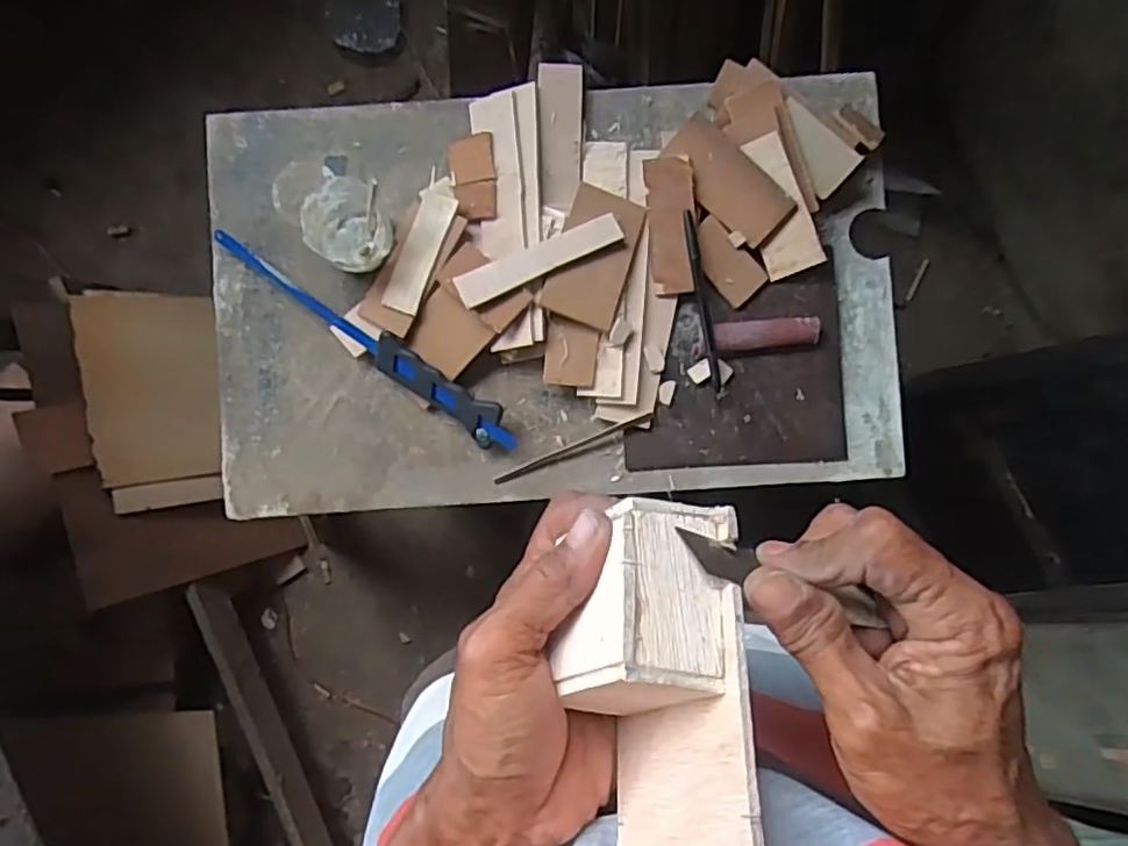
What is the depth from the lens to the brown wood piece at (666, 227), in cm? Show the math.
Edge pixels: (667, 156), (676, 295)
True span across the view: about 11.5 cm
Apparent span = sqrt((676 - 667)^2 + (295 - 156)^2) = 139 px
Focal length: about 730 px
Depth = focal length * true span / apparent span = 730 * 11.5 / 139 = 60.4 cm
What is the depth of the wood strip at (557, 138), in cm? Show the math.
Edge pixels: (559, 63), (559, 211)
True span across the view: about 12.3 cm
Apparent span = 211 - 63 = 148 px
Depth = focal length * true span / apparent span = 730 * 12.3 / 148 = 60.7 cm
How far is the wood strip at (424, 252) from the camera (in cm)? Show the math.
Edge pixels: (443, 192), (396, 311)
True span across the view: about 10.6 cm
Apparent span = sqrt((443 - 396)^2 + (311 - 192)^2) = 128 px
Depth = focal length * true span / apparent span = 730 * 10.6 / 128 = 60.5 cm
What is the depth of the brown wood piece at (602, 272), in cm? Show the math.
Edge pixels: (614, 195), (571, 321)
True span across the view: about 10.8 cm
Apparent span = sqrt((614 - 571)^2 + (321 - 195)^2) = 133 px
Depth = focal length * true span / apparent span = 730 * 10.8 / 133 = 59.3 cm
